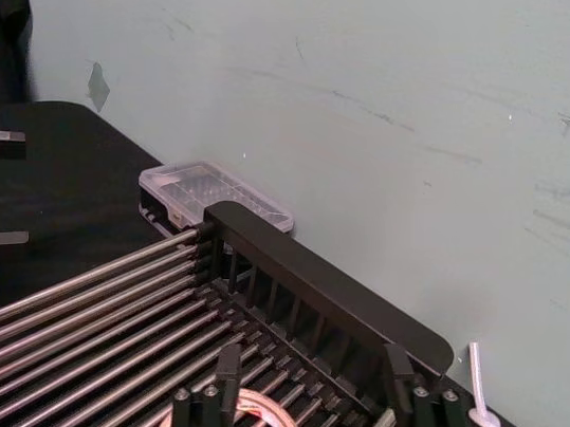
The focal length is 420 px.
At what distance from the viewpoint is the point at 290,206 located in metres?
0.44

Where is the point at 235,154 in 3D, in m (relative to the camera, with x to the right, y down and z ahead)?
(-0.056, -0.066, 0.479)

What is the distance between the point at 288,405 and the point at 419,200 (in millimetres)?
184

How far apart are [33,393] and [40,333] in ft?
0.12

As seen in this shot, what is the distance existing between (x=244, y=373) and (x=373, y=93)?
0.784 ft

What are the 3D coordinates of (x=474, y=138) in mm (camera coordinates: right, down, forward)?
(131, -52, 286)

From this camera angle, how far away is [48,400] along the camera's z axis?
27.0cm

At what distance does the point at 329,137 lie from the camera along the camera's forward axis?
37.7cm

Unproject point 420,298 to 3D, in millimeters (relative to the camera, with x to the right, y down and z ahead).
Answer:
(117, 74, 352)

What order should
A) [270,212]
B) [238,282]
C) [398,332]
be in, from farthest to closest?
[270,212], [238,282], [398,332]

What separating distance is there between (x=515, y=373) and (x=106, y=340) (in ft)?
1.02

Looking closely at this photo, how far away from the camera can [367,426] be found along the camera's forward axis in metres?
0.28

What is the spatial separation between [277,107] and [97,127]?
0.38m

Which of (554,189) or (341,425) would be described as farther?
(341,425)

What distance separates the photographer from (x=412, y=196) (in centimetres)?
33.2

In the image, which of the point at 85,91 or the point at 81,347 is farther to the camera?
the point at 85,91

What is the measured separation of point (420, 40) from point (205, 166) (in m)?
0.28

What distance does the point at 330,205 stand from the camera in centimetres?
39.7

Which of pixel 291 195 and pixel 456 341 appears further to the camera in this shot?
pixel 291 195

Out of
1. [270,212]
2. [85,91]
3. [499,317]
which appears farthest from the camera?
[85,91]

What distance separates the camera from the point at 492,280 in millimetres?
303

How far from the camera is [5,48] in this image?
2.586 ft

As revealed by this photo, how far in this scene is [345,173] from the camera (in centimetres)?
37.4
